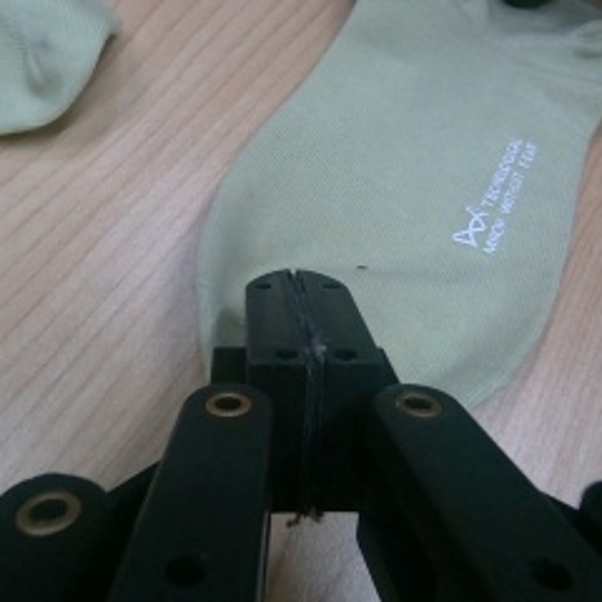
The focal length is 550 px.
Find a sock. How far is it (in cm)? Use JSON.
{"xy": [402, 181], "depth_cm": 12.2}
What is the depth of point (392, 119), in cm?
13.5
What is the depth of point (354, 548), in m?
0.095
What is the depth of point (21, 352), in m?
0.108
